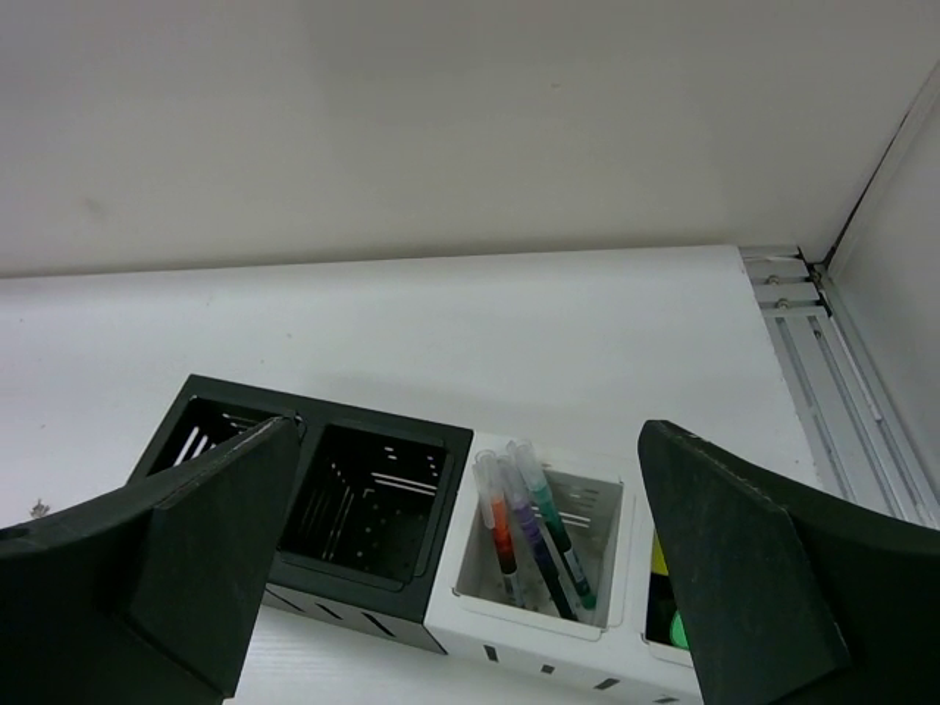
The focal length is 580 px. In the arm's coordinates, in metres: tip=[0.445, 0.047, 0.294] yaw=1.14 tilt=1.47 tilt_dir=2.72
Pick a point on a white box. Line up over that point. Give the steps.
White box: at (467, 551)
Going straight down, the gripper lands at: (496, 633)
Gap right in the picture ≈ -0.011 m
Gap up in the picture ≈ 0.018 m
Picture right, in the arm's axes = (cos(yaw), sin(yaw)) = (cos(1.14), sin(1.14)) = (0.418, 0.909)
Picture up, in the arm's axes = (-sin(yaw), cos(yaw)) = (-0.909, 0.418)
Move = gap right × picture right + gap up × picture up = -0.011 × (0.418, 0.909) + 0.018 × (-0.909, 0.418) = (-0.021, -0.002) m
Target = tip + move = (0.445, 0.047) + (-0.021, -0.002) = (0.424, 0.045) m
Length of the move = √((-0.021)² + (-0.002)²) = 0.021 m
Already lined up (within 0.02 m)? 0.021 ≥ 0.02, so no
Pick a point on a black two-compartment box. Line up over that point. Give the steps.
Black two-compartment box: at (310, 426)
Going straight down, the gripper lands at: (496, 633)
Gap right in the picture ≈ -0.103 m
Gap up in the picture ≈ 0.090 m
Picture right, in the arm's axes = (cos(yaw), sin(yaw)) = (cos(1.14), sin(1.14)) = (0.418, 0.909)
Picture up, in the arm's axes = (-sin(yaw), cos(yaw)) = (-0.909, 0.418)
Move = gap right × picture right + gap up × picture up = -0.103 × (0.418, 0.909) + 0.090 × (-0.909, 0.418) = (-0.125, -0.056) m
Target = tip + move = (0.445, 0.047) + (-0.125, -0.056) = (0.320, -0.009) m
Length of the move = √((-0.125)² + (-0.056)²) = 0.137 m
Already lined up (within 0.02 m)? 0.137 ≥ 0.02, so no
